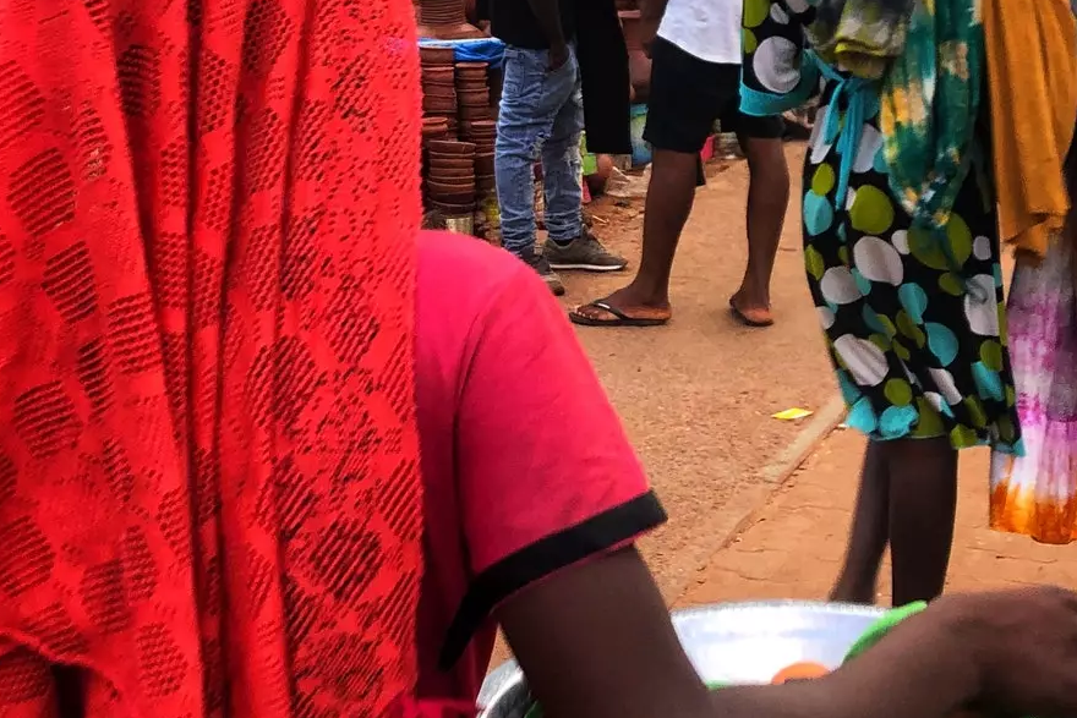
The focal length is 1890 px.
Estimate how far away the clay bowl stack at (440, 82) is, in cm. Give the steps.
Opposite edges: (437, 43), (440, 133)
Actual size ≈ 37.5 cm
Size in the image = √((440 - 437)² + (133 - 43)²) = 90 px
Depth = focal length · actual size / size in the image = 1890 · 37.5 / 90 = 787.5 cm
